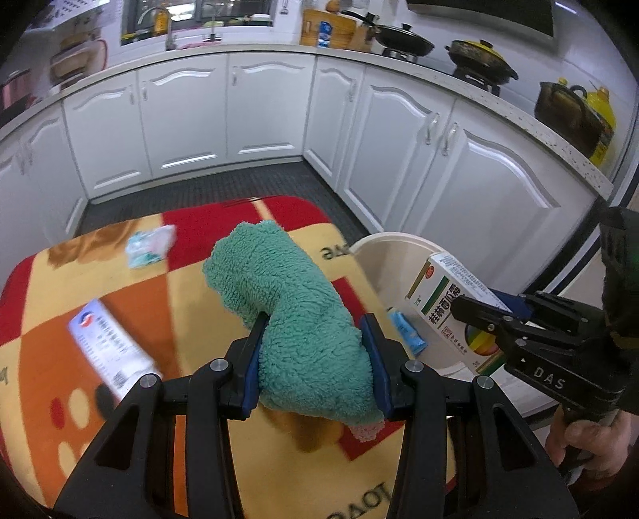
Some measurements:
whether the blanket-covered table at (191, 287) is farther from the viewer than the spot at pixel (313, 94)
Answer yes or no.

no

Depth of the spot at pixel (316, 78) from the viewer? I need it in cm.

104.2

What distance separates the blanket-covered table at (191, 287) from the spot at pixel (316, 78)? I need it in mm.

1299

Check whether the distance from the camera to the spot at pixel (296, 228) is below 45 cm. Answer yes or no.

yes

